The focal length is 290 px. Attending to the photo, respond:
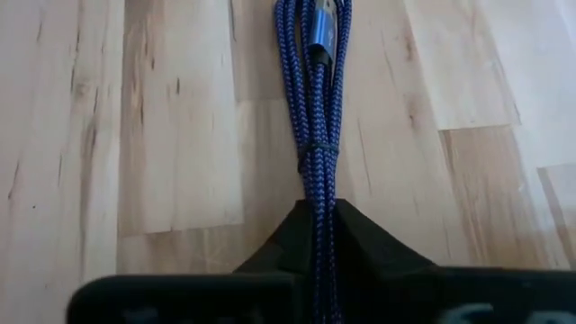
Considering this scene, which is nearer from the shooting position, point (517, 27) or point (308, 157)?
point (308, 157)

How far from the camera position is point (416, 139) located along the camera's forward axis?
0.390 ft

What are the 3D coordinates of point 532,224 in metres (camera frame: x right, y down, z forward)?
(0.098, 0.026, 0.118)

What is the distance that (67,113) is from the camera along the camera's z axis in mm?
102

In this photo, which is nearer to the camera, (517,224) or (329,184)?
(329,184)

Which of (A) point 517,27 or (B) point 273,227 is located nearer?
(B) point 273,227

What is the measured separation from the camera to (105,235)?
9.5cm

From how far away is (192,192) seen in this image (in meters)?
0.102

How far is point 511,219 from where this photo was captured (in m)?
0.117

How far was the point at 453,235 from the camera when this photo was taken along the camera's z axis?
0.112 metres

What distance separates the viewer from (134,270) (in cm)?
9.4

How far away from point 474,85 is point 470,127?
0.80 inches

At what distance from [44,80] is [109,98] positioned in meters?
0.023

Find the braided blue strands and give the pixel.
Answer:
[313,108]

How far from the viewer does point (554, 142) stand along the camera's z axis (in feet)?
0.421

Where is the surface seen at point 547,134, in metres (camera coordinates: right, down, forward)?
(0.114, -0.012, 0.129)

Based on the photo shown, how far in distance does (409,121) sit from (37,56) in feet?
0.472

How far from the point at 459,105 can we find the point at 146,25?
5.25 inches
